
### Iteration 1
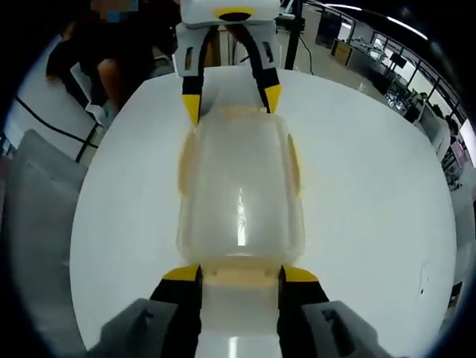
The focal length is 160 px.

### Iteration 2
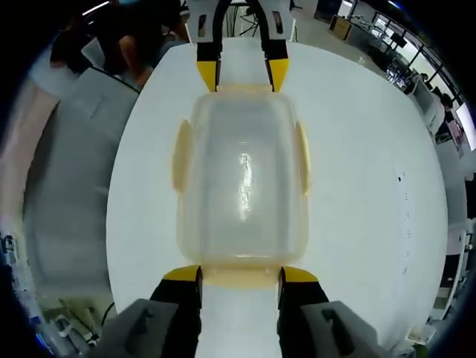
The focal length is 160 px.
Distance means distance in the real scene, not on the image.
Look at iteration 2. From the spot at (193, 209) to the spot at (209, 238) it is 39 millimeters.
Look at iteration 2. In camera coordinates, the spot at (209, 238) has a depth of 161 millimeters.
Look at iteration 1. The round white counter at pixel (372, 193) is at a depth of 153 millimeters.
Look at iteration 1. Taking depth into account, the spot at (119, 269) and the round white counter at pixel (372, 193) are 317 millimeters apart.
